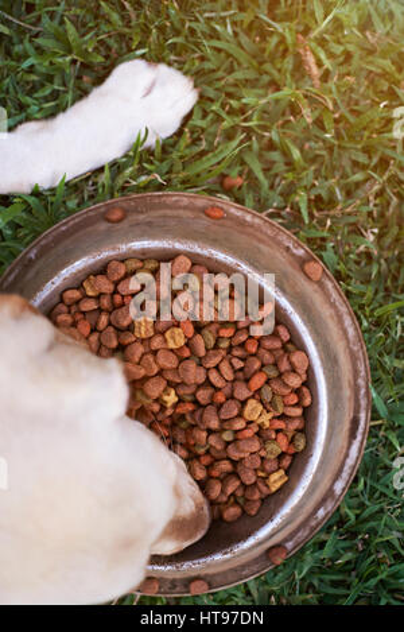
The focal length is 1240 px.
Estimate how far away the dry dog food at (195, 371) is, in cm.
65.4
